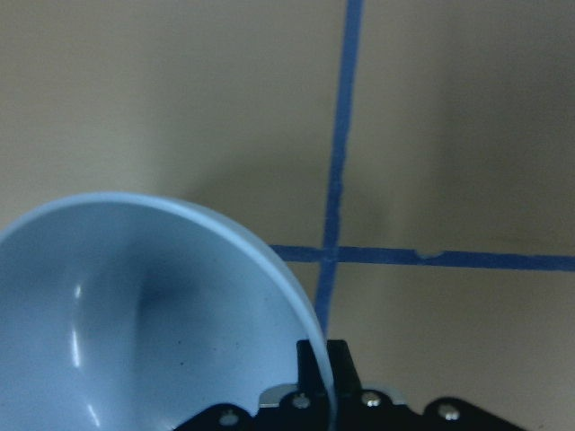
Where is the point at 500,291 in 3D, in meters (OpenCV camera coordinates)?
(0.132, 0.049, 0.268)

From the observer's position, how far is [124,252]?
0.190 meters

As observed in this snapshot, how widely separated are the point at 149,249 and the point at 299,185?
0.098 metres

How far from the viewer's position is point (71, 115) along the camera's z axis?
0.792ft

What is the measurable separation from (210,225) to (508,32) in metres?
0.205

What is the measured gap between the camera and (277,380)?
0.189 meters

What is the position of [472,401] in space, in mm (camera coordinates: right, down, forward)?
(119, 126, 281)

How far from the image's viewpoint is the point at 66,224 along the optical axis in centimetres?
17.4

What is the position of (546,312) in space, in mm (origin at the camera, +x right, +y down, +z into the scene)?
(164, 64, 273)

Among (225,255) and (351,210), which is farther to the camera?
(351,210)

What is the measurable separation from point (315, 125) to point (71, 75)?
14.2 centimetres

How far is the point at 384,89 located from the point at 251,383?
17.6cm

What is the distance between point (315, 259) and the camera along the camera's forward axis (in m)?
0.259

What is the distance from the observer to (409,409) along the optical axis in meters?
0.112

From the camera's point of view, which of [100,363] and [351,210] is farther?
[351,210]

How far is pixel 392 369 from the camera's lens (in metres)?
0.274

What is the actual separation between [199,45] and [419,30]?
0.125 meters

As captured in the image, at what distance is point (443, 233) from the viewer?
0.260 m

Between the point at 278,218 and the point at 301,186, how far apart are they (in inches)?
0.95

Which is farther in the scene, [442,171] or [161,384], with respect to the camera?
[442,171]

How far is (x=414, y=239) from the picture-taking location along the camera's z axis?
0.853 feet
